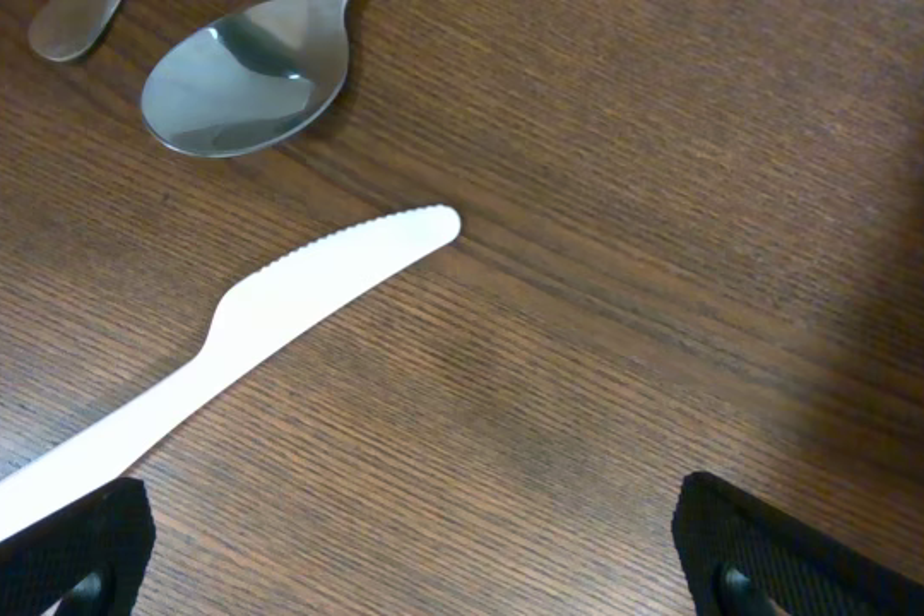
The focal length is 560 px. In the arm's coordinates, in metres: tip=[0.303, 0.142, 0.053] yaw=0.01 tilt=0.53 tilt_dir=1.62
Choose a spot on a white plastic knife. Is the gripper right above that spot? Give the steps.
White plastic knife: at (300, 290)
Where the gripper would land: (420, 443)
Gap right in the picture: about -0.035 m
Gap up in the picture: about 0.043 m
Picture right, in the arm's axes = (cos(yaw), sin(yaw)) = (cos(0.01), sin(0.01)) = (1.000, 0.010)
Picture up, in the arm's axes = (-sin(yaw), cos(yaw)) = (-0.010, 1.000)
Move = gap right * picture right + gap up * picture up = -0.035 * (1.000, 0.010) + 0.043 * (-0.010, 1.000) = (-0.035, 0.043) m
Target = tip + move = (0.303, 0.142) + (-0.035, 0.043) = (0.268, 0.185) m
Distance to move = sqrt((-0.035)^2 + 0.043^2) = 0.055 m
Lined up (within 0.02 m)? 0.055 >= 0.02, so no
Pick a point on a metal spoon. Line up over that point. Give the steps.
Metal spoon: at (247, 82)
Where the gripper would land: (420, 443)
Gap right in the picture: about -0.051 m
Gap up in the picture: about 0.104 m
Picture right, in the arm's axes = (cos(yaw), sin(yaw)) = (cos(0.01), sin(0.01)) = (1.000, 0.010)
Picture up, in the arm's axes = (-sin(yaw), cos(yaw)) = (-0.010, 1.000)
Move = gap right * picture right + gap up * picture up = -0.051 * (1.000, 0.010) + 0.104 * (-0.010, 1.000) = (-0.052, 0.103) m
Target = tip + move = (0.303, 0.142) + (-0.052, 0.103) = (0.251, 0.245) m
Distance to move = sqrt((-0.052)^2 + 0.103^2) = 0.115 m
Already lined up (within 0.02 m)? 0.115 >= 0.02, so no
